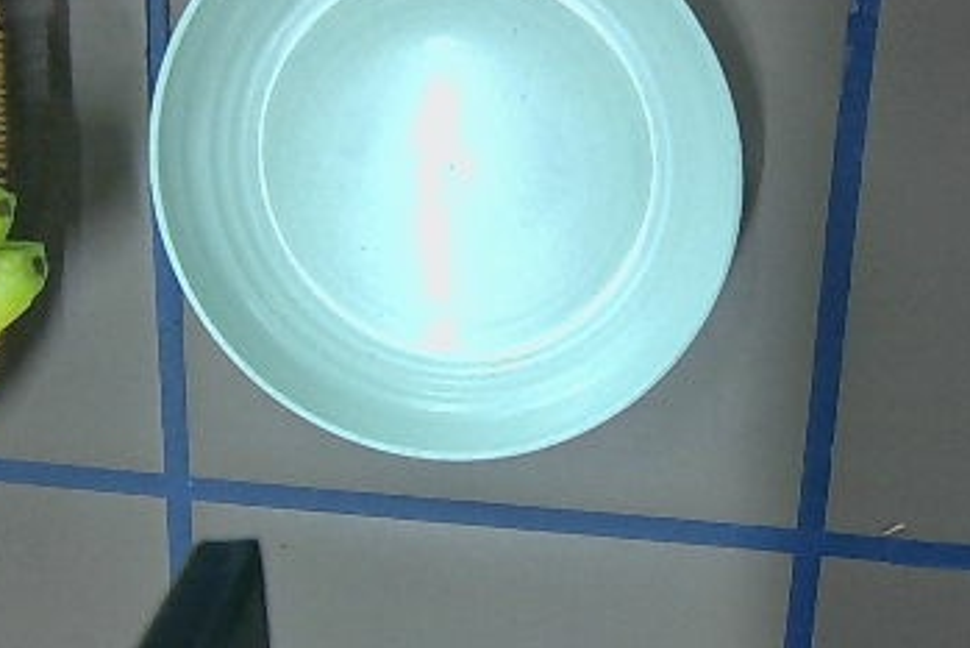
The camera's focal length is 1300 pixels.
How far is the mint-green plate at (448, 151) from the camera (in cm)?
43.3
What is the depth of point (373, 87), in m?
0.44
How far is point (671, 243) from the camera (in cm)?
43.3
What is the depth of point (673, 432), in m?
0.47
